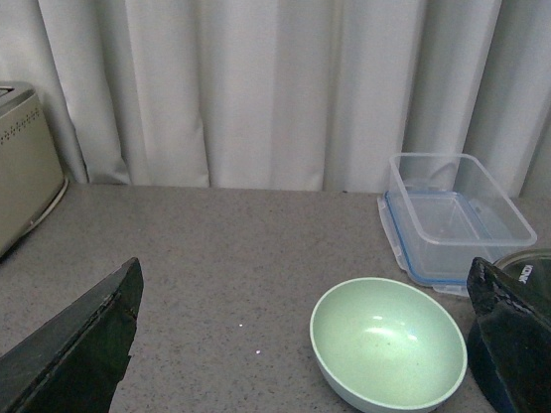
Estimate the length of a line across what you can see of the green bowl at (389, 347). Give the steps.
Real span ~ 13.5 cm
Opposite edges: (313, 345), (465, 345)
Apparent span = 465 - 313 = 152 px
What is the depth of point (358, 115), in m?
0.60
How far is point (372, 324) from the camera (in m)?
0.42
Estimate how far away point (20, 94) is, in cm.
55.4
